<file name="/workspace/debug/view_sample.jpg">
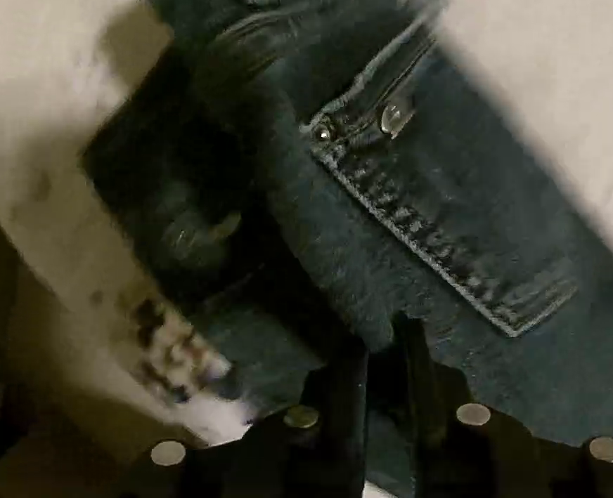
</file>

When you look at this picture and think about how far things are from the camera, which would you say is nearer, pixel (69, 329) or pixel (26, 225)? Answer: It looks like pixel (26, 225) is nearer.
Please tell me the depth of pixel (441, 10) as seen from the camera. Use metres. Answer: I'd say 0.188 m.
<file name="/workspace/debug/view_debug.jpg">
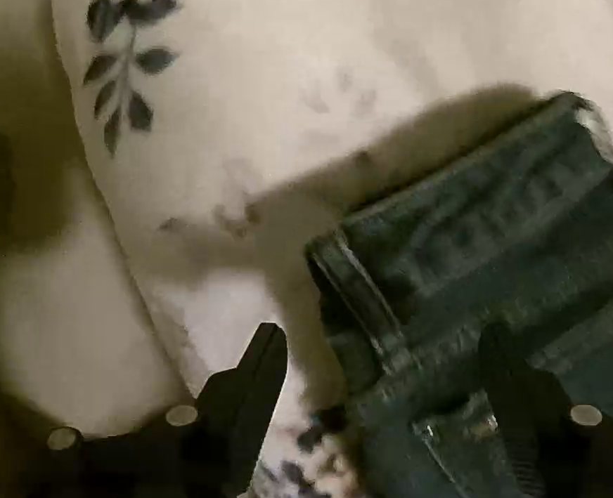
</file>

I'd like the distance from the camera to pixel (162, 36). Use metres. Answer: 0.171 m from the camera.
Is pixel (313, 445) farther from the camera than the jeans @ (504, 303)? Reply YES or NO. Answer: YES
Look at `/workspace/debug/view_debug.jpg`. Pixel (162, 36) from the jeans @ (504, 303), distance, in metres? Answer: Approximately 0.186 m.
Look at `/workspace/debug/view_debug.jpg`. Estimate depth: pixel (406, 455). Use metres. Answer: The camera is 0.169 m from pixel (406, 455).
